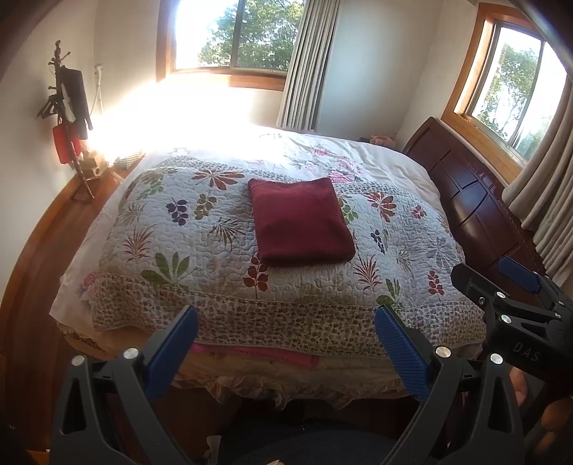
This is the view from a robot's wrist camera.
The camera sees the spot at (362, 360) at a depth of 566 millimeters.
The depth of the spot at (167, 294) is 468 millimeters.
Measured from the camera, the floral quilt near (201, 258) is 517 millimeters away.
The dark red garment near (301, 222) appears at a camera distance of 523 millimeters.
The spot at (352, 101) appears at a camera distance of 1782 millimeters.
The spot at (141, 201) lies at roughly 527 millimeters from the camera.
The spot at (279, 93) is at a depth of 1781 millimeters.
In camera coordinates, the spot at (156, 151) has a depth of 1146 millimeters.
